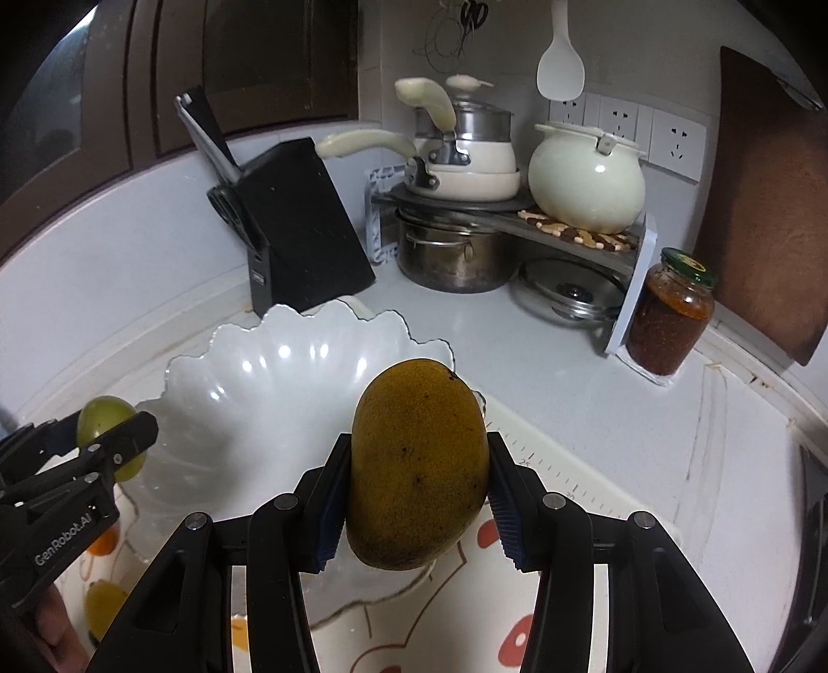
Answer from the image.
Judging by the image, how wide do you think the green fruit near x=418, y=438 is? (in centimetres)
about 4.3 cm
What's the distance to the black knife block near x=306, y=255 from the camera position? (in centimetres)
about 35.8 cm
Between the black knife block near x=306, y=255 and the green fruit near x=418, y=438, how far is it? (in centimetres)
about 33.1 cm
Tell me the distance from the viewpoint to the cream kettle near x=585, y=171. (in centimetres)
about 27.8 cm
